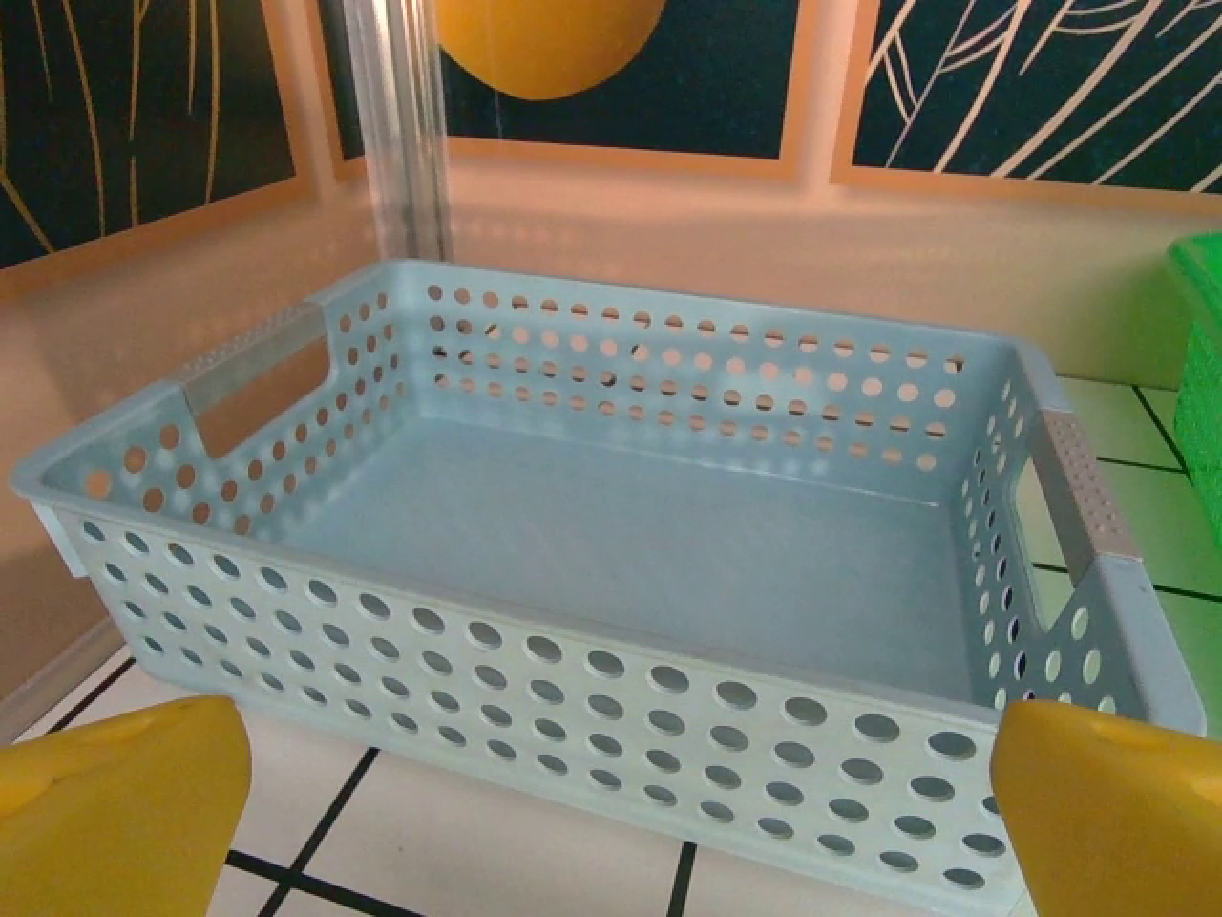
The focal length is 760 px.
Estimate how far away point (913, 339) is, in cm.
30.9
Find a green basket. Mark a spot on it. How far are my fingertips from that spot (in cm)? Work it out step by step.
Where the fingertips would meet: pixel (618, 738), depth: about 9.4 cm
Green basket: pixel (1194, 256), depth: about 36.3 cm
Ahead = object depth - fingertip depth = 36.3 - 9.4 = 26.9 cm
Right of the fingertips: about 28.4 cm
Down from the fingertips: about -13.4 cm
Distance = sqrt(ahead^2 + right^2 + down^2) = sqrt(26.9^2 + 28.4^2 + (-13.4)^2) = 41.3 cm
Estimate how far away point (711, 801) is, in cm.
19.1
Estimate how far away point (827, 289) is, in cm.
47.6
